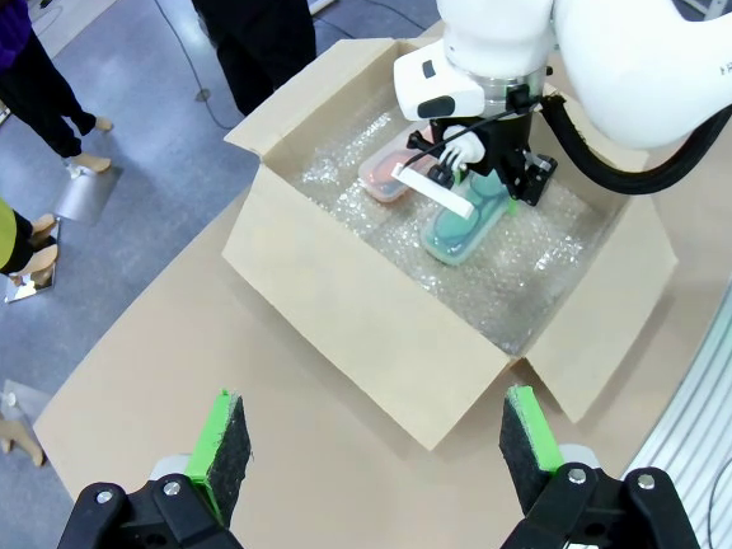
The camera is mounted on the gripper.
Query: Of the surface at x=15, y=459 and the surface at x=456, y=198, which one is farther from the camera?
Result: the surface at x=15, y=459
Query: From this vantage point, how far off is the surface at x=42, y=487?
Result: 136.5 centimeters
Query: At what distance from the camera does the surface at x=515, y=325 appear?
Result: 48.3 centimeters
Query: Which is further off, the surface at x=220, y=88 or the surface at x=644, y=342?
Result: the surface at x=220, y=88
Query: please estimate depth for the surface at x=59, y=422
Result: 52.0 centimeters
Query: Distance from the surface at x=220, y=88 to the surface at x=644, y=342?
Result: 202.8 centimeters
